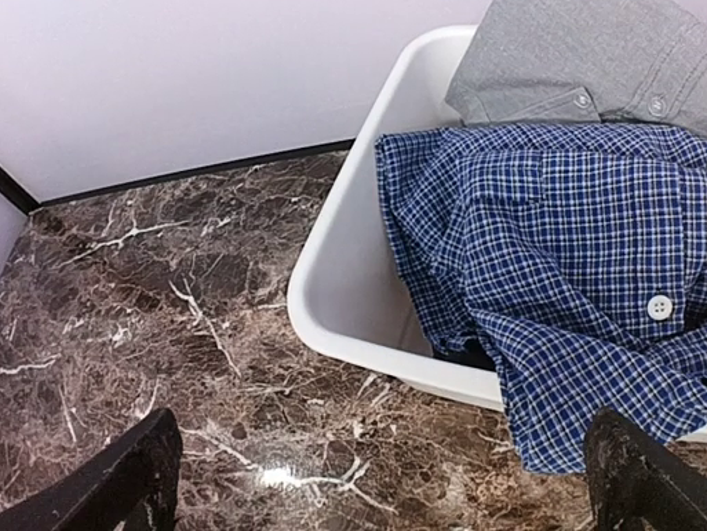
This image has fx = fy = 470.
1. After a top-bottom mirror of this image, would the white button seen at 659,308 sit in the left or right half?
Right.
2. For someone behind the camera facing the same way, is the white button seen at 659,308 on their left-hand side?
No.
